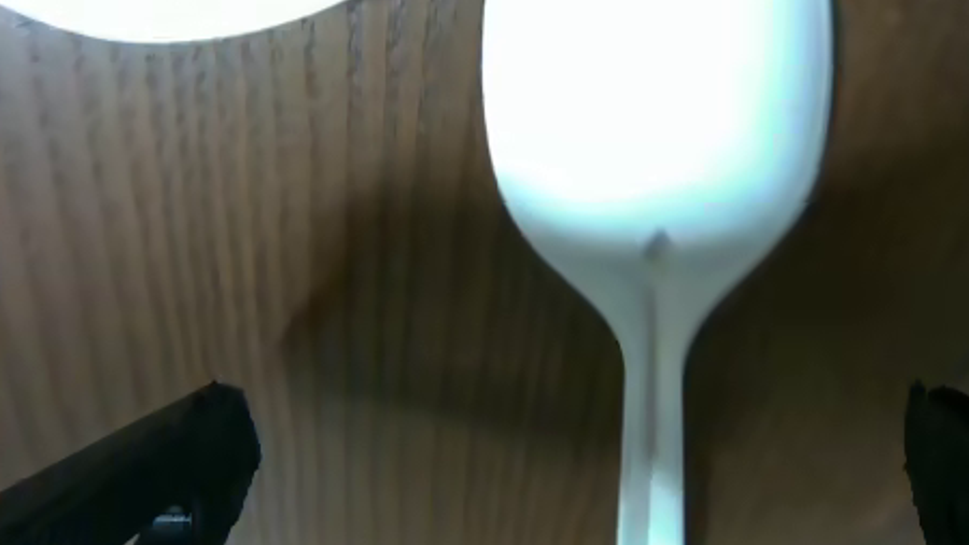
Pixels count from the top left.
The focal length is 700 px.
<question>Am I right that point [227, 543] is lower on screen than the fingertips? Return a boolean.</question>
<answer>true</answer>
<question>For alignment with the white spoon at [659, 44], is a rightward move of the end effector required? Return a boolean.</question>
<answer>true</answer>
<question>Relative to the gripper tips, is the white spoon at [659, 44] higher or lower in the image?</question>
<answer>higher</answer>
